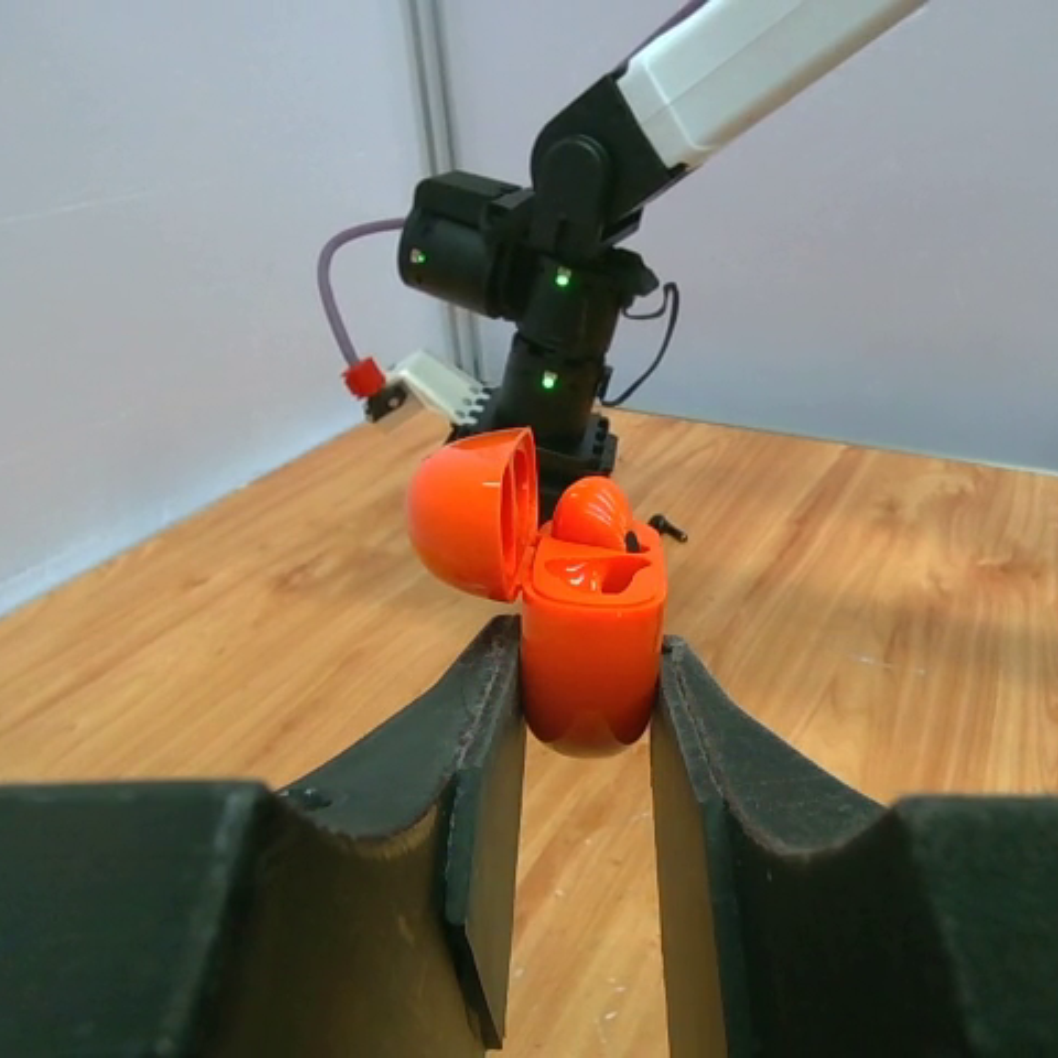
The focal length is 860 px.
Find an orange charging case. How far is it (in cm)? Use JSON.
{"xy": [591, 594], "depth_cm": 11.7}
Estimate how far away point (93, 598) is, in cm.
59.2
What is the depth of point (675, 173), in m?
0.421
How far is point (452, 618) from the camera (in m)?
0.549
